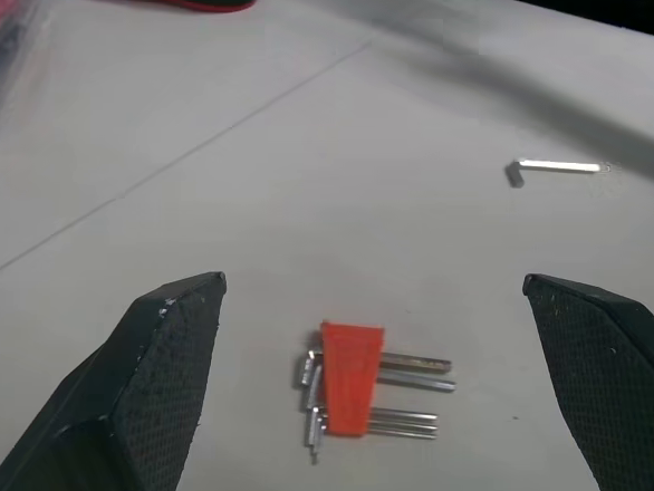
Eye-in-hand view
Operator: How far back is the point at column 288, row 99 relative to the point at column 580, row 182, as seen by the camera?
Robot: 0.05 metres
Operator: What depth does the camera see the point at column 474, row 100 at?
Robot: 0.39 metres
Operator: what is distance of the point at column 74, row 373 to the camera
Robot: 0.06 metres
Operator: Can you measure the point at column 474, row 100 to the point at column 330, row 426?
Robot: 0.32 metres
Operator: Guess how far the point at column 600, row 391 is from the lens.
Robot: 0.07 metres
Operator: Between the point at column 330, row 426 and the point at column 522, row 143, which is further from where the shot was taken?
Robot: the point at column 522, row 143
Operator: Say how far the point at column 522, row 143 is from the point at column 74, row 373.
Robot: 0.35 metres
